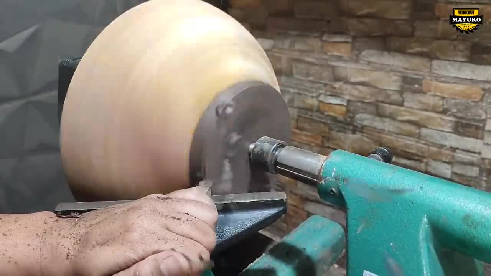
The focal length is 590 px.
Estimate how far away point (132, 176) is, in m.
0.753
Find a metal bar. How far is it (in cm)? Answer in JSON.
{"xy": [217, 201], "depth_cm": 71.0}
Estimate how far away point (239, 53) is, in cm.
80.4
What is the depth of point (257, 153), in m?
0.787
